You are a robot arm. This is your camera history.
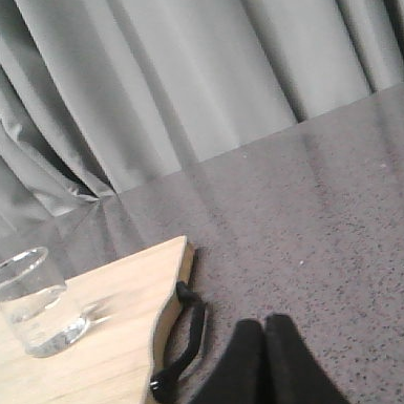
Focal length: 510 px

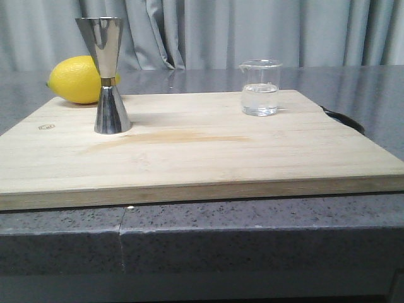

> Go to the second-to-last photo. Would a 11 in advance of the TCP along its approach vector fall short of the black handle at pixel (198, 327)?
No
